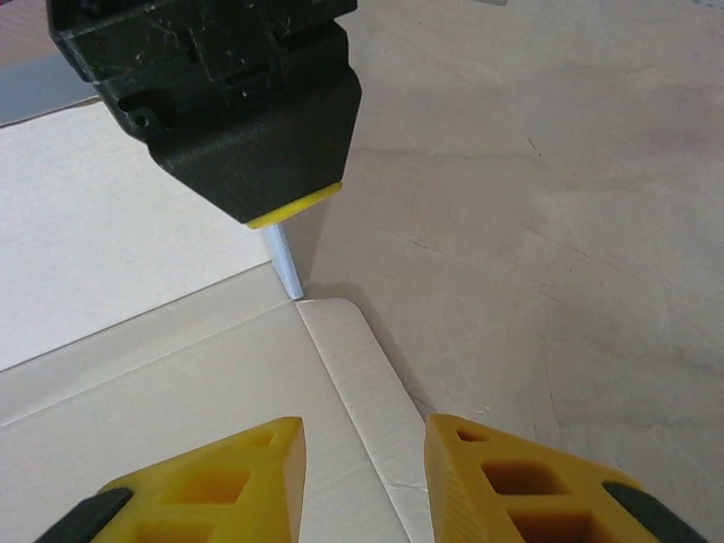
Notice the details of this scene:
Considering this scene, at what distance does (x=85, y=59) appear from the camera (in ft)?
0.268

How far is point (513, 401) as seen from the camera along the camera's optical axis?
0.199 m

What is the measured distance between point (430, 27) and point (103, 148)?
1.056 ft

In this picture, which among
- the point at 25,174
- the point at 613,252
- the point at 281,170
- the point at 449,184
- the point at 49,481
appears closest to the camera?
the point at 281,170

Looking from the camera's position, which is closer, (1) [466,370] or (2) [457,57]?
(1) [466,370]

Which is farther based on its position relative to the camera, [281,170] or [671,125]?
[671,125]

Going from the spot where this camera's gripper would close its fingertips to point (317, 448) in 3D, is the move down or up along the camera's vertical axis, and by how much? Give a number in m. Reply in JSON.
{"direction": "down", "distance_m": 0.040}

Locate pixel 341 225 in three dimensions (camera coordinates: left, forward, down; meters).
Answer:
(0.009, 0.261, -0.028)

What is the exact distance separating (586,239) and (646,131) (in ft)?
0.368

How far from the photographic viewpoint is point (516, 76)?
1.110ft

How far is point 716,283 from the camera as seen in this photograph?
0.751ft

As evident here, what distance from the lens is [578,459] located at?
0.070m

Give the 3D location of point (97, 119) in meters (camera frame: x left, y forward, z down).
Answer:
(0.088, 0.149, -0.052)

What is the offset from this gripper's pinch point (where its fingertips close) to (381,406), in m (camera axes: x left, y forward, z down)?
(-0.010, 0.107, 0.025)

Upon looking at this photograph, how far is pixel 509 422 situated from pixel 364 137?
0.203 meters

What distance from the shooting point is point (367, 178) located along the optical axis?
282mm

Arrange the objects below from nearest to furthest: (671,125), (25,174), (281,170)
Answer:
(281,170)
(25,174)
(671,125)

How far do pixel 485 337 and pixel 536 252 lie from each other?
0.062 meters

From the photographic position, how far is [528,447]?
7.4 centimetres

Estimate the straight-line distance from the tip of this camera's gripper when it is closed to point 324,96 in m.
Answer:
0.086

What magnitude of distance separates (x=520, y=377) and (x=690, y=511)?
0.078 metres

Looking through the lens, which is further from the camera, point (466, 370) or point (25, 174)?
point (466, 370)

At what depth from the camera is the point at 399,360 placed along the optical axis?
21.2cm

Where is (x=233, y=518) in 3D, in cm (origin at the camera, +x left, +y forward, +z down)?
(1.6, 5.6, 3.1)

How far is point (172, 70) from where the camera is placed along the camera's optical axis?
0.317 feet

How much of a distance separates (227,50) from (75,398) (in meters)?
0.189

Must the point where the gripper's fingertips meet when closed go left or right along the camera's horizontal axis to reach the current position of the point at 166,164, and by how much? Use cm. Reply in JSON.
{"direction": "left", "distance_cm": 4.9}
